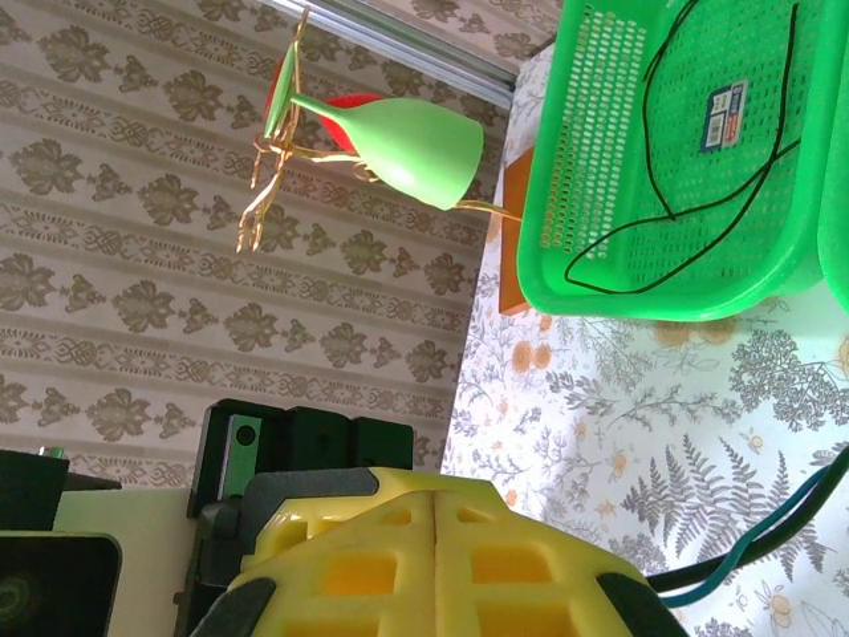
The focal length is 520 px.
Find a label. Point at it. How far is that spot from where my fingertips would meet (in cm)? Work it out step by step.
Where the fingertips would meet: pixel (434, 515), depth ~ 9.3 cm
Label: pixel (726, 102), depth ~ 42.3 cm
Forward = object depth - fingertip depth = 42.3 - 9.3 = 33.0 cm
Right of the fingertips ~ 24.5 cm
Down from the fingertips ~ -21.3 cm
Distance = sqrt(forward**2 + right**2 + down**2) = sqrt(33.0**2 + 24.5**2 + (-21.3)**2) = 46.3 cm
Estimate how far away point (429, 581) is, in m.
0.062
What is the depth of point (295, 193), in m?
0.731
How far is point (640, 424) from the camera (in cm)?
44.6
